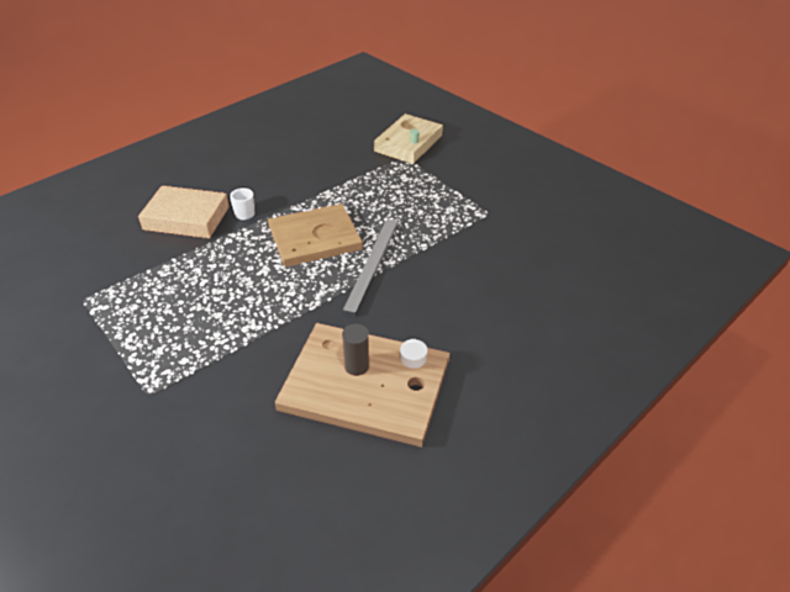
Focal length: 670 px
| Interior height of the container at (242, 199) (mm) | 30 mm |
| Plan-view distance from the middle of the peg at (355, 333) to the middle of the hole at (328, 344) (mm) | 51 mm |
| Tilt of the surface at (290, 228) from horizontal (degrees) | 0 deg |
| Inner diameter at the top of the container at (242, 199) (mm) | 29 mm |
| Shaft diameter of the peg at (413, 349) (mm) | 33 mm |
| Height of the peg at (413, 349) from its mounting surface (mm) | 16 mm |
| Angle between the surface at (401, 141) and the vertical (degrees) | 89 deg |
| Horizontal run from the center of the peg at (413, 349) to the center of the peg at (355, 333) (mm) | 71 mm |
